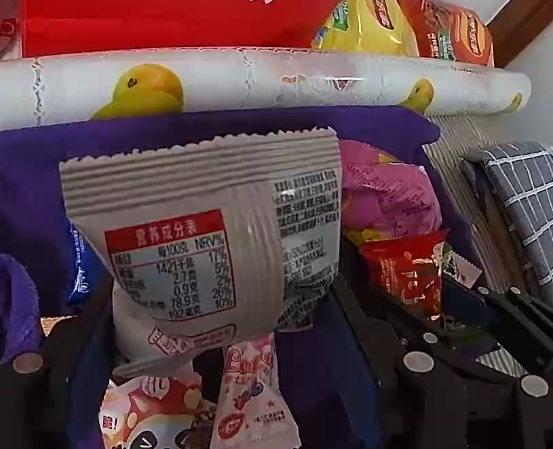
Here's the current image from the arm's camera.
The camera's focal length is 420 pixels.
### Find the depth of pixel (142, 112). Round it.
Roughly 21cm.

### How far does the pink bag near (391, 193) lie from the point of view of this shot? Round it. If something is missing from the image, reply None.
About 25cm.

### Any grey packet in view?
yes

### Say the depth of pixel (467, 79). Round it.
It's roughly 39cm from the lens.

